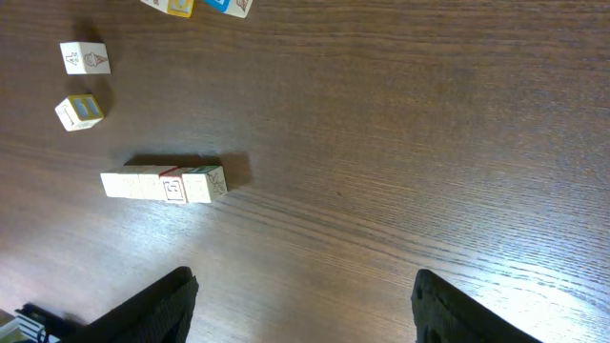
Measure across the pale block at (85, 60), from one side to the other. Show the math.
Physical size ≈ 3.1 cm
Edge pixels: (85, 42), (85, 73)
Size in the image = 73 - 42 = 31 px
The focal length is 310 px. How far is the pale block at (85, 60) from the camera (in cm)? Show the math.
Depth = focal length * physical size / size in the image = 310 * 3.1 / 31 = 31.0 cm
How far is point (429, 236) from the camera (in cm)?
26.2
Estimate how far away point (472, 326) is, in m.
0.063
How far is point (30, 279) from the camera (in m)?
0.567
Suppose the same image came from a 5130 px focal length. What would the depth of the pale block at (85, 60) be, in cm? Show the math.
Depth = focal length * physical size / size in the image = 5130 * 3.1 / 31 = 513.0 cm
